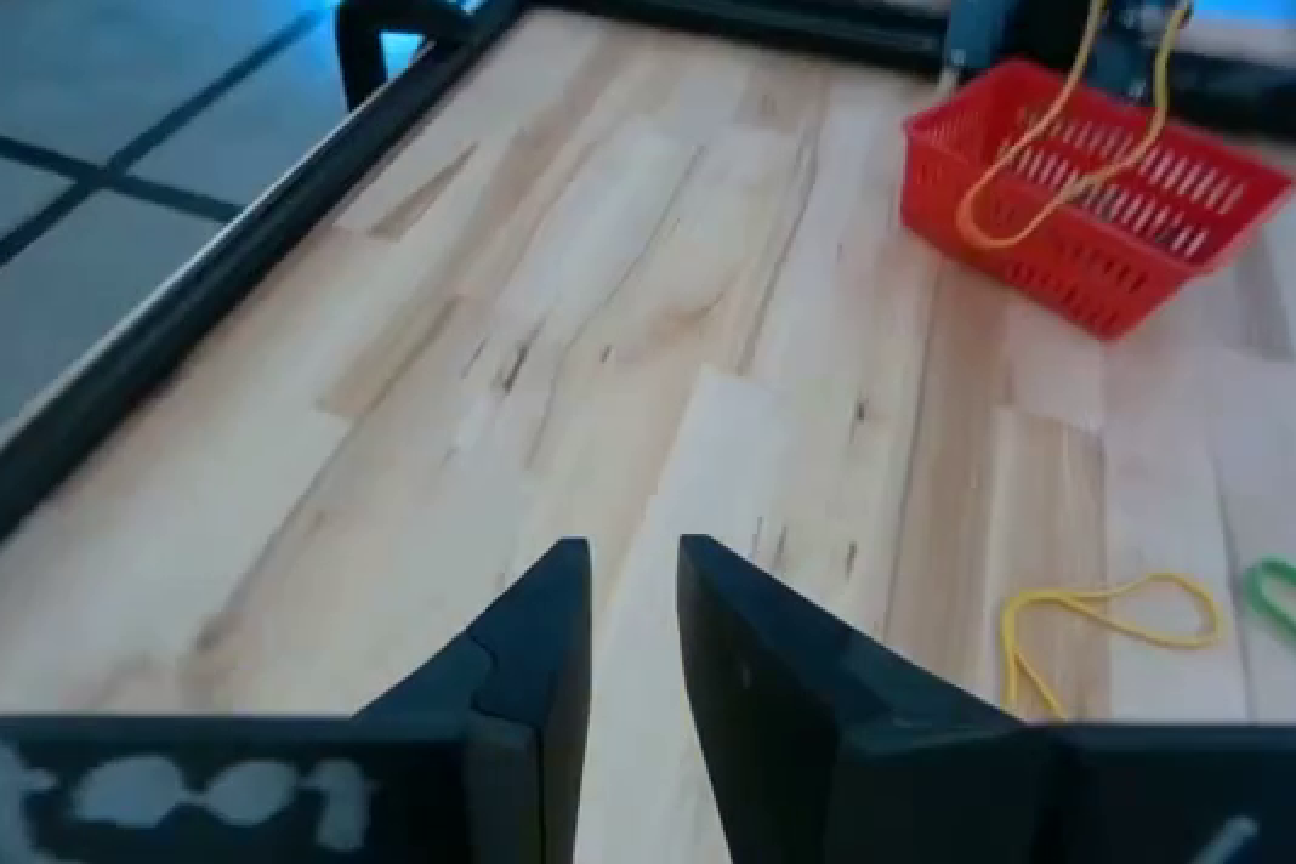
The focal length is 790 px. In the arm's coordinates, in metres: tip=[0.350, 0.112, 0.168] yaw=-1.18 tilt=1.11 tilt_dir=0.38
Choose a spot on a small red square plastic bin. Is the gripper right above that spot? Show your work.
Small red square plastic bin: at (1229, 192)
Going straight down, the gripper lands: below the image
Gap right in the image ≈ 0.321 m
Gap up in the image ≈ 0.293 m
Image right, in the arm's axes = (cos(yaw), sin(yaw)) = (cos(-1.18), sin(-1.18)) = (0.381, -0.925)
Image up, in the arm's axes = (-sin(yaw), cos(yaw)) = (0.925, 0.381)
Move = gap right × image right + gap up × image up = 0.321 × (0.381, -0.925) + 0.293 × (0.925, 0.381) = (0.393, -0.185) m
New position = tip + move = (0.350, 0.112) + (0.393, -0.185) = (0.743, -0.073) m
Length of the move = √(0.393² + (-0.185)²) = 0.434 m
Lined up (within 0.02 m)? 0.434 ≥ 0.02, so no
